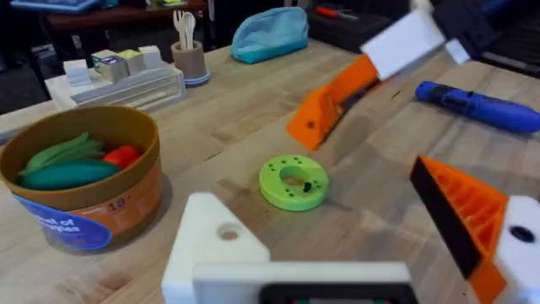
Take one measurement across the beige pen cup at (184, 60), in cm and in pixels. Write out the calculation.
True size ~ 5.5 cm
Opposite edges: (174, 62), (203, 57)
Apparent size = sqrt((203 - 174)**2 + (62 - 57)**2) = 29 px
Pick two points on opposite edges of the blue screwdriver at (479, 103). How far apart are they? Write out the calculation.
True size ~ 4.3 cm
Opposite edges: (475, 119), (482, 94)
Apparent size = sqrt((482 - 475)**2 + (119 - 94)**2) = 26 px
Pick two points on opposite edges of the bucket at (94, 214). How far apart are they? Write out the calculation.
True size ~ 15.2 cm
Opposite edges: (75, 109), (87, 249)
Apparent size = sqrt((87 - 75)**2 + (249 - 109)**2) = 141 px
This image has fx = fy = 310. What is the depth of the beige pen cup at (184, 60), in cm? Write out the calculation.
Depth = focal length * true size / apparent size = 310 * 5.5 / 29 = 58.8 cm
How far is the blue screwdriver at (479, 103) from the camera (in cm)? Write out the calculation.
Depth = focal length * true size / apparent size = 310 * 4.3 / 26 = 51.3 cm
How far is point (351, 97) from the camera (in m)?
0.258
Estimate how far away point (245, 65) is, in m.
0.696
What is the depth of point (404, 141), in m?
0.498
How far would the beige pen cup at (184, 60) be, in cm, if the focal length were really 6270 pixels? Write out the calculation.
Depth = focal length * true size / apparent size = 6270 * 5.5 / 29 = 1189.1 cm
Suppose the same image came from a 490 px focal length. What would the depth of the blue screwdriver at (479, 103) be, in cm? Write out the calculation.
Depth = focal length * true size / apparent size = 490 * 4.3 / 26 = 81.0 cm
